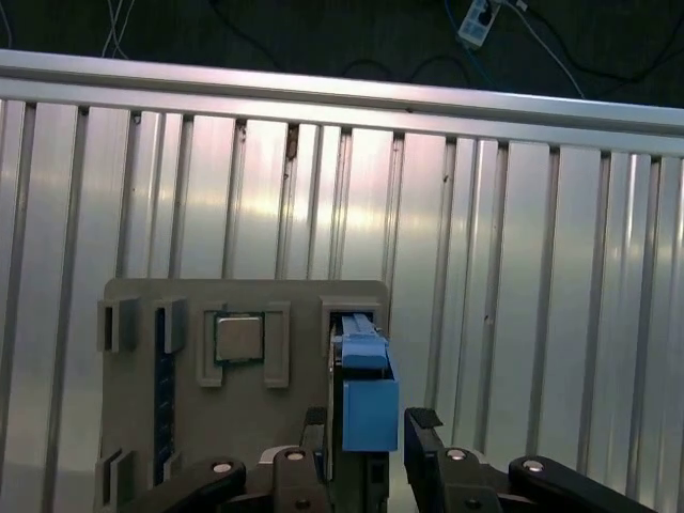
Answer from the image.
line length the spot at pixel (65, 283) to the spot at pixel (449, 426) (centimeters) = 31
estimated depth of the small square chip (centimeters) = 30
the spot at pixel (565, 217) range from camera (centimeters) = 32
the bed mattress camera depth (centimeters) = Not in frame
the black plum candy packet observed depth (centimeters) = No black plum candy packet in this image
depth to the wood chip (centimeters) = Wood chip not found
